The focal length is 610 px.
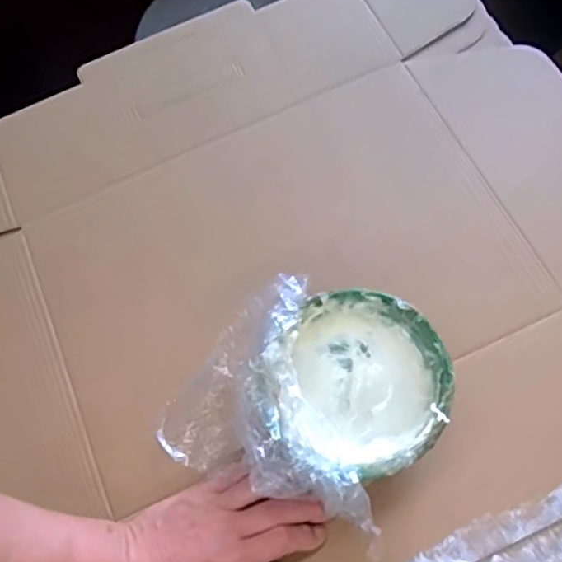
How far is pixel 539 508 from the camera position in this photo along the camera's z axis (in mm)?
447

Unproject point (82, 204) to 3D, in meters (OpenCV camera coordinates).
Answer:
(-0.190, -0.073, 0.585)

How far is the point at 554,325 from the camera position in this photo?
0.495m

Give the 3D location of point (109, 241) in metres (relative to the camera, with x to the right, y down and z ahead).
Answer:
(-0.176, -0.040, 0.624)

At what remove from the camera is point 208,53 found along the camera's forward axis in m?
0.650

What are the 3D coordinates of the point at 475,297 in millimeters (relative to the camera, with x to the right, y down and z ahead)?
(196, 16, 613)

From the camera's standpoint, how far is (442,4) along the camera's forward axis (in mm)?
652

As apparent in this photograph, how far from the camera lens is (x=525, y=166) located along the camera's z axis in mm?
588

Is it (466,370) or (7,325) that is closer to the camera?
(466,370)

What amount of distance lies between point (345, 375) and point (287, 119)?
26.3cm

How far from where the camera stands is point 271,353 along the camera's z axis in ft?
1.400

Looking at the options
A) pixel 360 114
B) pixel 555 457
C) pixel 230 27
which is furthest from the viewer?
pixel 230 27

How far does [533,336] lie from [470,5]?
374mm

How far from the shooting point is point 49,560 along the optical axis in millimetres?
377

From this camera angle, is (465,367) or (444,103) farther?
(444,103)

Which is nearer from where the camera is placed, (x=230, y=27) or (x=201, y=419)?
(x=201, y=419)

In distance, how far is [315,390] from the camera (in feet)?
1.584

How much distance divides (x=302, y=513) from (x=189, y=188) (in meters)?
0.333

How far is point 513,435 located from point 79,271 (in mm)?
440

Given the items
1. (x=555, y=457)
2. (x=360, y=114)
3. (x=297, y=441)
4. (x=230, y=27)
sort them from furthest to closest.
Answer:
(x=230, y=27), (x=360, y=114), (x=555, y=457), (x=297, y=441)

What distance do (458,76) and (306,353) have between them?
0.336 m

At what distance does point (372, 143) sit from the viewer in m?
0.601

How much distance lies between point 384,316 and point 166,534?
0.222 meters
